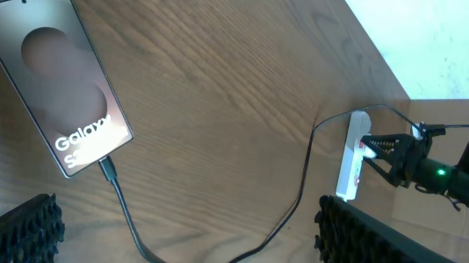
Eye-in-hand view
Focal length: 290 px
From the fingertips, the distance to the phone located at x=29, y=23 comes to 23 centimeters.
